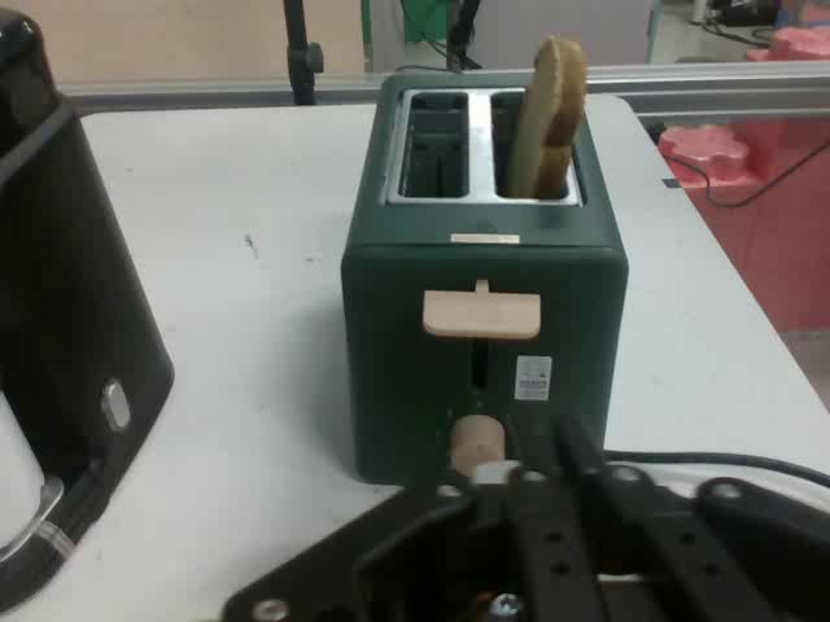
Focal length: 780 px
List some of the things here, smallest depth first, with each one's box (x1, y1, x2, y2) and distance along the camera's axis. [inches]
green toaster: [341, 73, 628, 485], 13.4 in
bread slice: [507, 36, 586, 198], 14.7 in
white cup: [0, 393, 44, 548], 15.2 in
black coffee machine: [0, 9, 174, 612], 16.2 in
pink plastic object: [747, 26, 830, 61], 48.7 in
pink plastic object: [659, 121, 830, 332], 50.7 in

